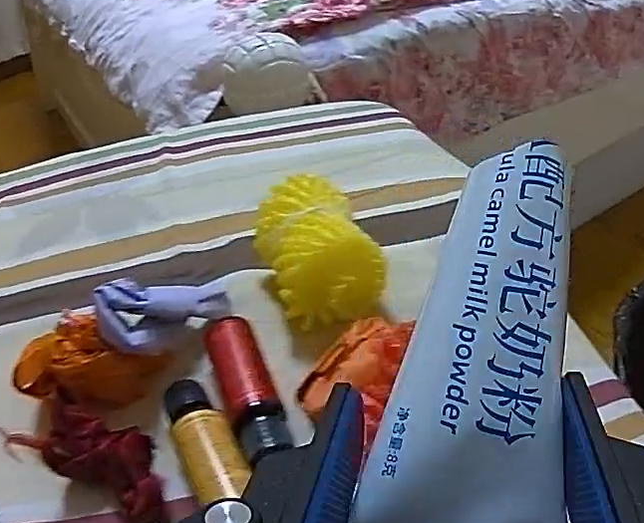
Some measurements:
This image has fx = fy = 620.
Does the camera see the spot at pixel [172, 183] at a greater distance than the spot at pixel [261, 274]?
(a) Yes
(b) No
-> (a)
I want the one farther from the camera, the spot at pixel [605, 490] or the spot at pixel [381, 181].
(a) the spot at pixel [381, 181]
(b) the spot at pixel [605, 490]
-> (a)
From the camera, how far is the spot at pixel [578, 2]?
(a) 87.2 cm
(b) 47.9 cm
-> (a)
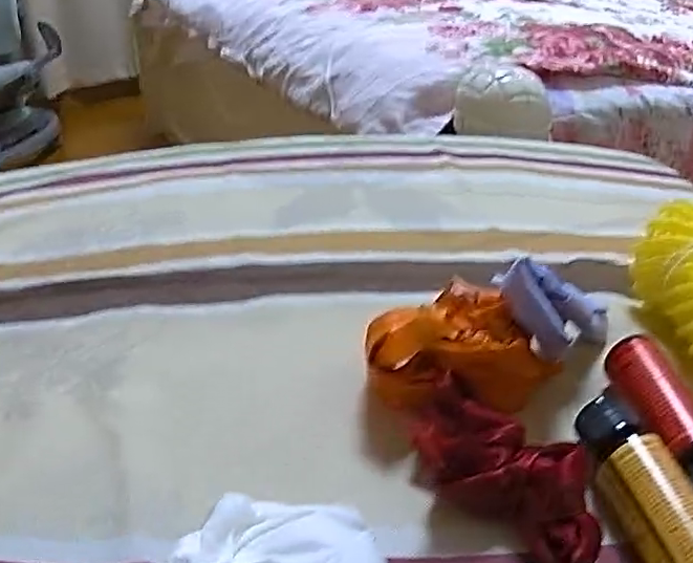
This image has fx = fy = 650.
Does the camera see the spot at pixel [243, 326] at a greater distance than the spot at pixel [37, 199]?
(a) Yes
(b) No
-> (b)
I want the one farther from the camera, the spot at pixel [145, 146] or the spot at pixel [88, 431].
(a) the spot at pixel [88, 431]
(b) the spot at pixel [145, 146]
-> (b)
From the camera, how far is the spot at pixel [370, 44]?
(a) 45.9 cm
(b) 68.2 cm
-> (b)
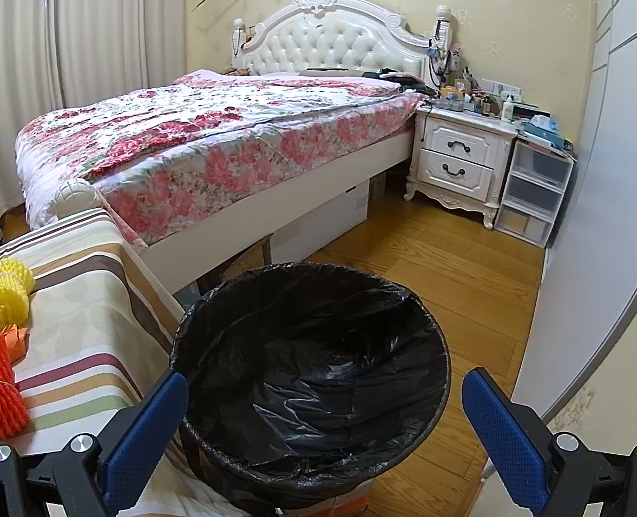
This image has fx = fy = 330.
Does the camera see the spot at pixel [183, 47] at a greater distance than the spot at pixel [493, 55]?
(a) No
(b) Yes
-> (b)
I want the one farther from the camera, the spot at pixel [296, 350] or the spot at pixel [251, 26].
(a) the spot at pixel [296, 350]
(b) the spot at pixel [251, 26]
-> (b)
From the camera, how far is the spot at pixel [497, 58]?
(a) 72.3 cm
(b) 103.7 cm
(c) 148.6 cm
(d) 50.4 cm
-> (c)
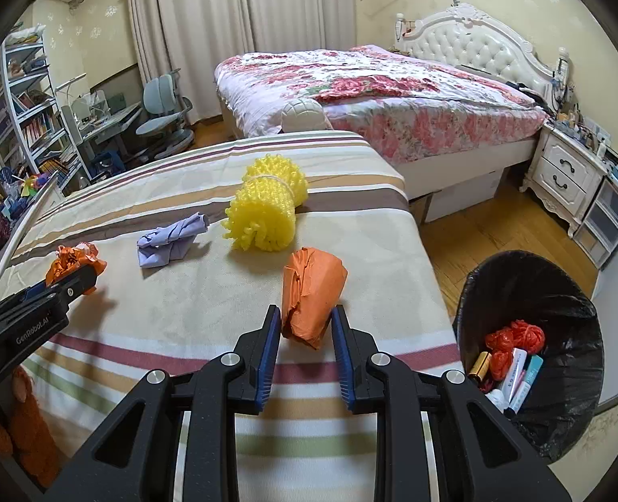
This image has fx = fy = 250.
Does the camera see the spot at pixel [259, 181] at a greater distance than the spot at pixel [268, 346]?
(a) Yes
(b) No
-> (a)
I want the one farther from the camera, the spot at pixel [456, 280] or the spot at pixel [209, 173].
(a) the spot at pixel [209, 173]
(b) the spot at pixel [456, 280]
-> (b)
From the camera, how far is the spot at pixel [256, 364]?
(a) 4.1 cm
(b) 7.6 cm
-> (b)
